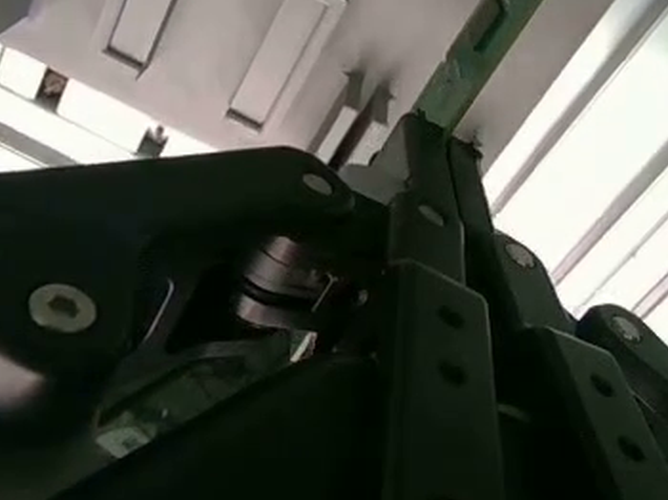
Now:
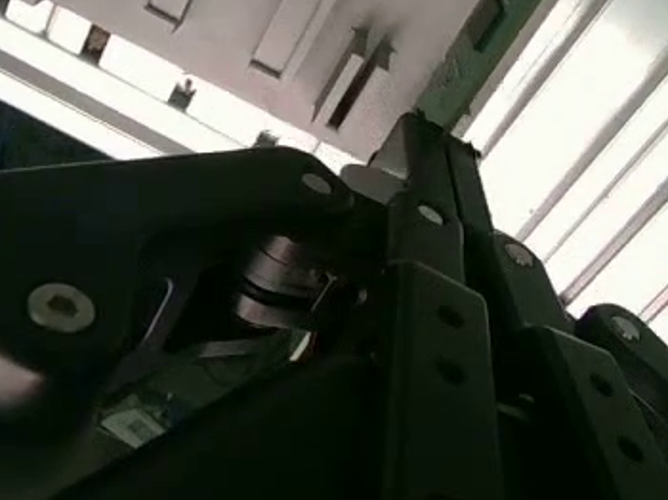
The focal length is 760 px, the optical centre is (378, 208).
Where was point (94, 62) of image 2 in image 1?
[51, 108]
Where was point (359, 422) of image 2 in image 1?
on the gripper
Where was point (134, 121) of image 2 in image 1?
hidden
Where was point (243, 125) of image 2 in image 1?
hidden
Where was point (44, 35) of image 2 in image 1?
out of view
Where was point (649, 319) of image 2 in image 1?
out of view
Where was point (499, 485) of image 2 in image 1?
on the gripper
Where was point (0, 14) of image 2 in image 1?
out of view
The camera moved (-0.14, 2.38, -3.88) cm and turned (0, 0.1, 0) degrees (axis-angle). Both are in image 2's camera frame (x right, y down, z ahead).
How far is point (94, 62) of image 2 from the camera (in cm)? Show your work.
Same point in image 1: (51, 108)
Lens distortion: small
Corrected for the turn = (51, 108) rotated by (0, -0.1, 0) degrees = (49, 108)
Shift in y = 108 - 62 = 46 px
Pixels from centre = 108 - 208 = -100 px
Depth = (focal length * move down - pixels from centre * move ahead) / shift = (760 * 2.38 - (-100) * (-3.88)) / 46 = (1808.8 - 388) / 46 = 1420.8 / 46 = 30.9 cm
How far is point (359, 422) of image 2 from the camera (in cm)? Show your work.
Same point in image 1: it moves with the camera, so can't triangulate
Estimated depth ≈ 8.2 cm
